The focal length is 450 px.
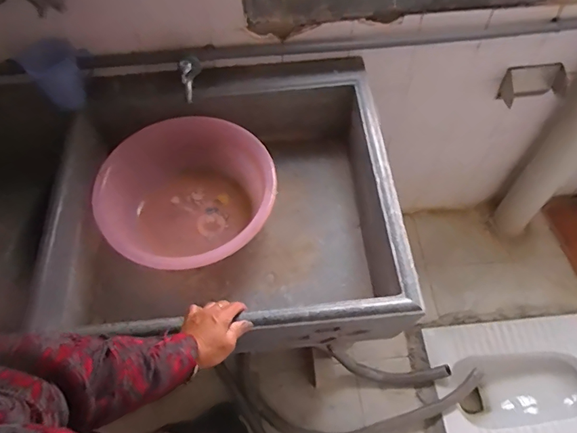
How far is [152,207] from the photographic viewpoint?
3.236ft

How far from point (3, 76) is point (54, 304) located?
0.563 meters

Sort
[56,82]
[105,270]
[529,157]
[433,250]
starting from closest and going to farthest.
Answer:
[56,82] < [105,270] < [529,157] < [433,250]

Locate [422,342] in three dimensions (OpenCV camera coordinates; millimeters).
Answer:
(425, 401, 1416)

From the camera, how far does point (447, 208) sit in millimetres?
1677

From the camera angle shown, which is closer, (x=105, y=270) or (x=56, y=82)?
(x=56, y=82)

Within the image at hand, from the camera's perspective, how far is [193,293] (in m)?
0.931

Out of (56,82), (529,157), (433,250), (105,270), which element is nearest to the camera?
(56,82)

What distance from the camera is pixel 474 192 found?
1.614 metres

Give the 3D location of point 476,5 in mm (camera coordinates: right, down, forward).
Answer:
(400, -449, 948)

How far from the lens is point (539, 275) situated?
1.526 meters

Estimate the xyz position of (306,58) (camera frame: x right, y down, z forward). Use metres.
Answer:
(0.041, -0.361, 1.017)

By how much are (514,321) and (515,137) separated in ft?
1.977

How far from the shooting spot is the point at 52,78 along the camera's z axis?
0.897 m

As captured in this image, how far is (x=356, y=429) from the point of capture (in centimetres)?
133.9

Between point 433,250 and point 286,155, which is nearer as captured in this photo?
point 286,155

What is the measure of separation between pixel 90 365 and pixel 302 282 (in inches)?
21.15

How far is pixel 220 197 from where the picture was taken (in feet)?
3.458

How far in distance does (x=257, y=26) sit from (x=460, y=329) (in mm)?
1106

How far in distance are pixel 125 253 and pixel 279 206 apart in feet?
1.167

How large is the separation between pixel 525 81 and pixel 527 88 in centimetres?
2.1

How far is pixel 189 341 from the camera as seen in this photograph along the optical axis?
626mm
